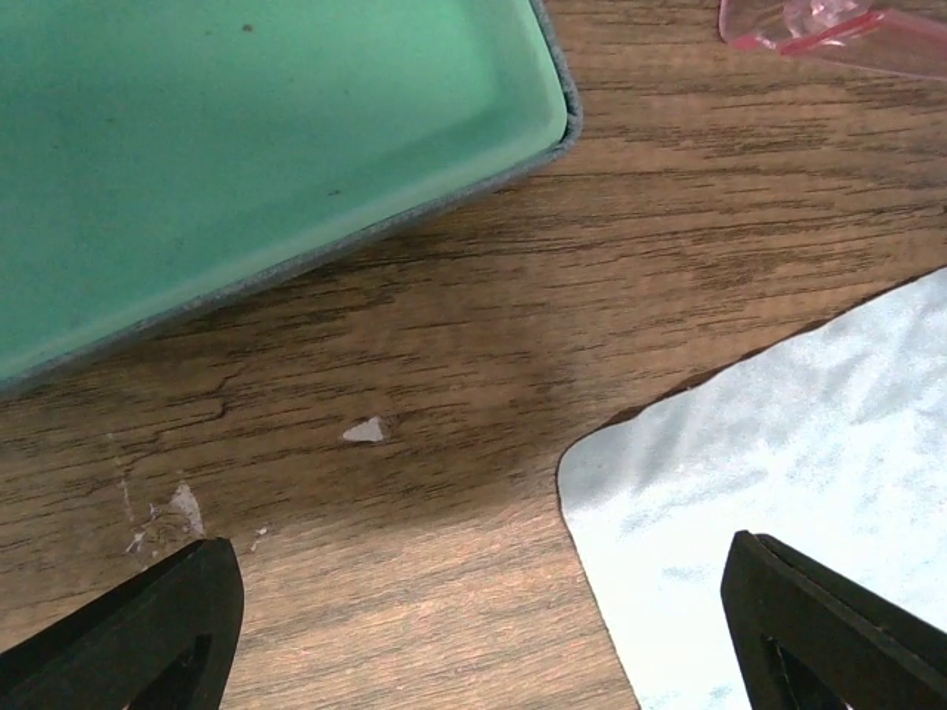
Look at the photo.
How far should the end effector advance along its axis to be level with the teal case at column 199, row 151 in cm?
4.0 cm
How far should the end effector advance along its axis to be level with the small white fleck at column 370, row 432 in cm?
2.9 cm
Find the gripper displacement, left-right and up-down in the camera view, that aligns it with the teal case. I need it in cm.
left 5.2 cm; up 6.2 cm
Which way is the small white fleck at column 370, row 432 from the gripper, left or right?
left
